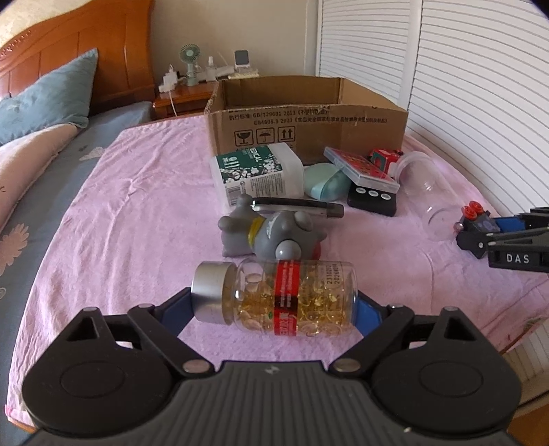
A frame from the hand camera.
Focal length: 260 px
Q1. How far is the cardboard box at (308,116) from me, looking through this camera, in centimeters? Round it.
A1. Around 26 centimeters

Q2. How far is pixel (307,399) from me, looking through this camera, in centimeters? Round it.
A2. Around 5 centimeters

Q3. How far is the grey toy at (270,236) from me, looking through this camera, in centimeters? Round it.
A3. Around 17 centimeters

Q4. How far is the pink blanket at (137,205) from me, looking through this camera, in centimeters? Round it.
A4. Around 25 centimeters

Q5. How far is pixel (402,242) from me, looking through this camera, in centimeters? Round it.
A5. Around 21 centimeters

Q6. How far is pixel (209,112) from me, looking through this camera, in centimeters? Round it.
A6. Around 25 centimeters

